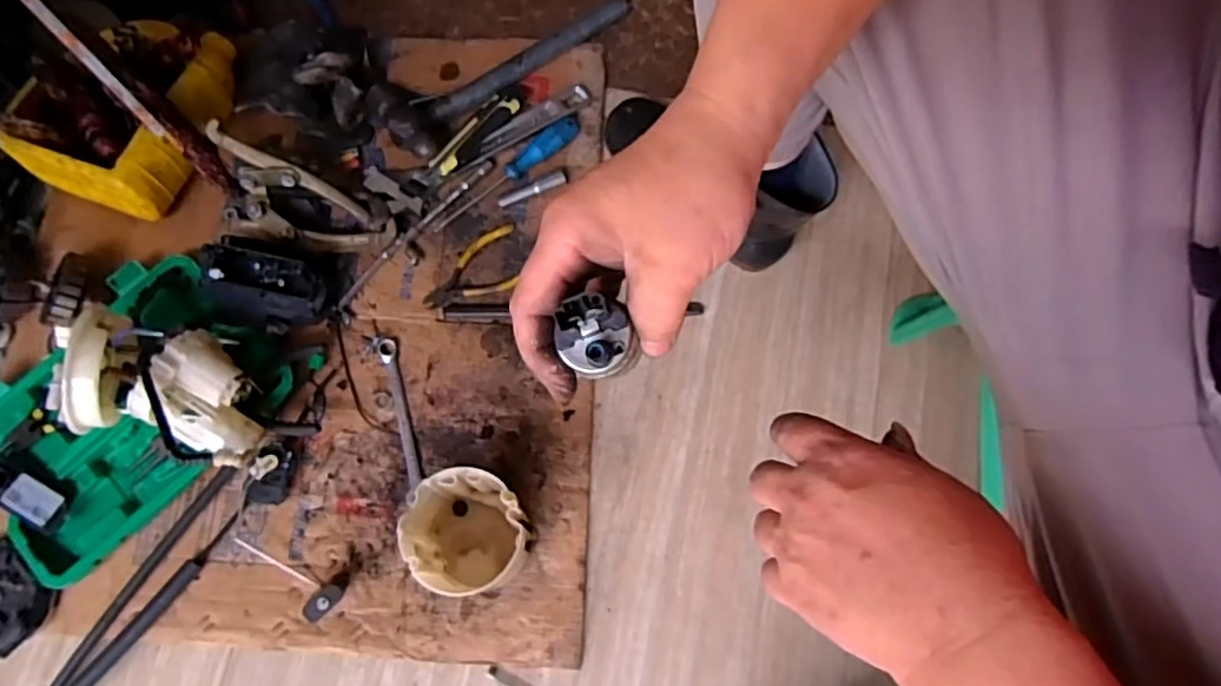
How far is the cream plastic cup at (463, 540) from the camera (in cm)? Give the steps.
Edge pixels: (396, 534), (532, 534)
Physical size ~ 12.2 cm
Size in the image = 532 - 396 = 136 px
Focal length ~ 700 px
Depth = focal length * physical size / size in the image = 700 * 12.2 / 136 = 62.8 cm
